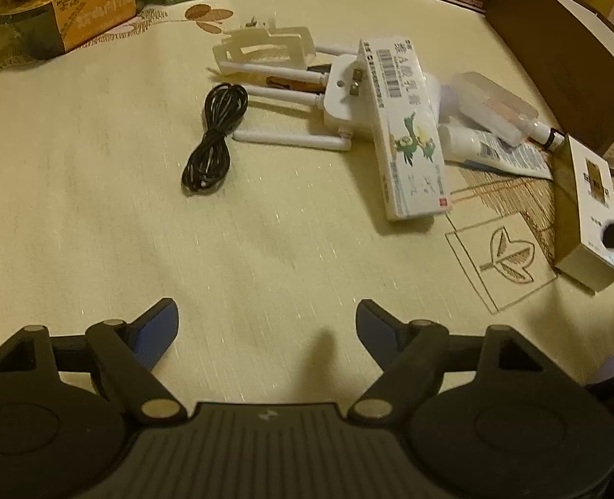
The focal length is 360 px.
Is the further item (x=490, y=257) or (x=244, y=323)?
(x=490, y=257)

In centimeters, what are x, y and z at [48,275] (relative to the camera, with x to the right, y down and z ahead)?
(-16.3, 2.0, 18.9)

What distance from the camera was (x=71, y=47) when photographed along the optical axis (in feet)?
0.975

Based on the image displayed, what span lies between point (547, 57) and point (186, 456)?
1.720 feet

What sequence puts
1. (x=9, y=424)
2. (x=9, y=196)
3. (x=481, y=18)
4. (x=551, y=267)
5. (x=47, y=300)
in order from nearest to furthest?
1. (x=9, y=424)
2. (x=47, y=300)
3. (x=9, y=196)
4. (x=551, y=267)
5. (x=481, y=18)

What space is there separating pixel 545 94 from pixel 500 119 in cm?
16.3

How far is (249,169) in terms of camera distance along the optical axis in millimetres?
247

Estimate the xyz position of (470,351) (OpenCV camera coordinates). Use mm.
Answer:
(46, 29, 93)

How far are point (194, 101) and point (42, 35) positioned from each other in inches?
8.41

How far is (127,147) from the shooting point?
0.243 meters

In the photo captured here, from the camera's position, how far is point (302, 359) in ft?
0.633

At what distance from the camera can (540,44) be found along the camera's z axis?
0.352m

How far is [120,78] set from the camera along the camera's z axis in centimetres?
28.0

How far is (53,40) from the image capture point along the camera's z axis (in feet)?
0.893

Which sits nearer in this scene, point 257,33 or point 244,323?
point 244,323

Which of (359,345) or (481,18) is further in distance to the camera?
(481,18)

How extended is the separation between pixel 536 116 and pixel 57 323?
0.431m

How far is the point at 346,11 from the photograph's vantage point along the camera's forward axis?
38.9 cm

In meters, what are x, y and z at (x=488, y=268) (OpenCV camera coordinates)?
(0.129, 0.016, 0.234)

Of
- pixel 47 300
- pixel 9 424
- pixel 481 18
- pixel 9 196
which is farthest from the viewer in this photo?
pixel 481 18

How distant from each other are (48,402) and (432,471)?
7.0 centimetres

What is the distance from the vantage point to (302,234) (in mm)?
228

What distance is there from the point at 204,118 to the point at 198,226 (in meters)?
0.099
